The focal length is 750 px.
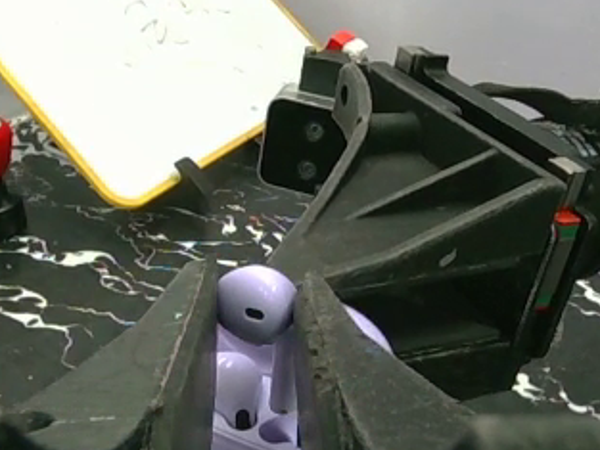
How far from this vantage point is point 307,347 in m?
0.104

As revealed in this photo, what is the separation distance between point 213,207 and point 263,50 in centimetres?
17.7

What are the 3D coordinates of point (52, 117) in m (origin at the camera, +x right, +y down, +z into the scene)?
(-0.162, -0.070, 0.482)

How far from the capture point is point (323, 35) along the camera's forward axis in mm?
739

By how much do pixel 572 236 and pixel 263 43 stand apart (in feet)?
1.578

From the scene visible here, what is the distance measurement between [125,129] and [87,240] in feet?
0.266

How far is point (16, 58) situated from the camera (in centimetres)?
49.0

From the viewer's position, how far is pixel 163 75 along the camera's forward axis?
56.0 centimetres

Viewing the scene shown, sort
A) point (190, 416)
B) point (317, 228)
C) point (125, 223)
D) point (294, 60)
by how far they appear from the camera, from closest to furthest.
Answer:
point (190, 416)
point (317, 228)
point (125, 223)
point (294, 60)

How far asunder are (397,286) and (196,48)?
1.485ft

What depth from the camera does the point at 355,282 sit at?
0.586ft

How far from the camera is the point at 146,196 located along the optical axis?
19.31 inches

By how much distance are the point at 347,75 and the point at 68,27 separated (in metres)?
0.339

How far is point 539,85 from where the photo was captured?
0.642 metres

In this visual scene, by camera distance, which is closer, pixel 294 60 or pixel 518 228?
pixel 518 228

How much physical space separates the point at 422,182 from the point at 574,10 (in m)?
0.463

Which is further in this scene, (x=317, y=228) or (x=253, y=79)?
(x=253, y=79)

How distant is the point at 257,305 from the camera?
14.1cm

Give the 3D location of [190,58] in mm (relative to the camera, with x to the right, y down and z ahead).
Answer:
(-87, -132, 586)

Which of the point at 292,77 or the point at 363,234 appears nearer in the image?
the point at 363,234

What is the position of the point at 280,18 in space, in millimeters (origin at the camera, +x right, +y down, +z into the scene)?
(-18, -190, 685)

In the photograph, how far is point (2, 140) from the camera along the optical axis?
18.02 inches

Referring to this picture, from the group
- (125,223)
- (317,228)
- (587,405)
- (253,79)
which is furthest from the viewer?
(253,79)
